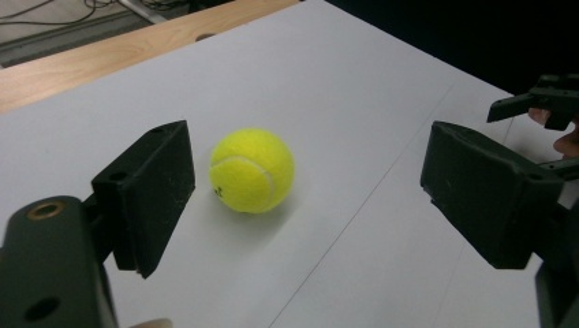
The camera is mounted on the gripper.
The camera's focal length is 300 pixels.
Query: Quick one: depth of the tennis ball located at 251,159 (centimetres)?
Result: Approx. 20.7 cm
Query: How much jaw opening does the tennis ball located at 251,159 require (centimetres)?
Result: Approx. 6.3 cm
